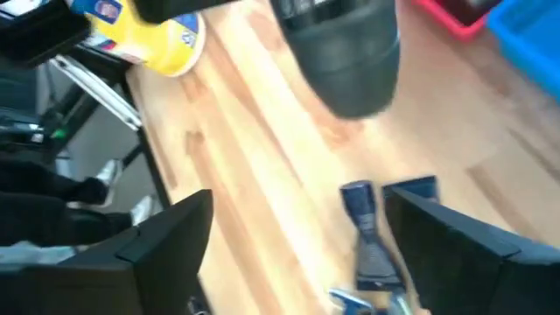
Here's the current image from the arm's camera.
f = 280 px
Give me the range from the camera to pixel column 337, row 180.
Roughly 0.288 metres
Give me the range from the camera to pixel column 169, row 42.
Roughly 0.356 metres
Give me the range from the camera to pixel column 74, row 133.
Roughly 0.560 metres
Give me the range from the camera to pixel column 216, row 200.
Roughly 0.361 metres
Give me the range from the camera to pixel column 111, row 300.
Roughly 0.051 metres
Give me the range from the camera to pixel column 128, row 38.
Roughly 0.321 metres
